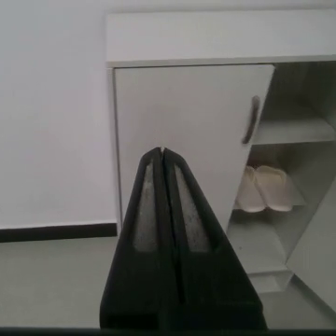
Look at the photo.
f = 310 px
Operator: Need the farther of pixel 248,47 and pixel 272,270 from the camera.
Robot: Pixel 272,270
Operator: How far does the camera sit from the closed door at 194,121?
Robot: 0.507 m
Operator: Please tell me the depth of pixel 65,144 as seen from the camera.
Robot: 0.822 m
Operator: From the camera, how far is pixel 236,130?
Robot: 0.534 m
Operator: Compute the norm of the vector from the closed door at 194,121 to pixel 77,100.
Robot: 0.372 m
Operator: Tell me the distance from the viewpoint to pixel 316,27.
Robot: 0.582 m
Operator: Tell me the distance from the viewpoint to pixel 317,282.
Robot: 0.825 m
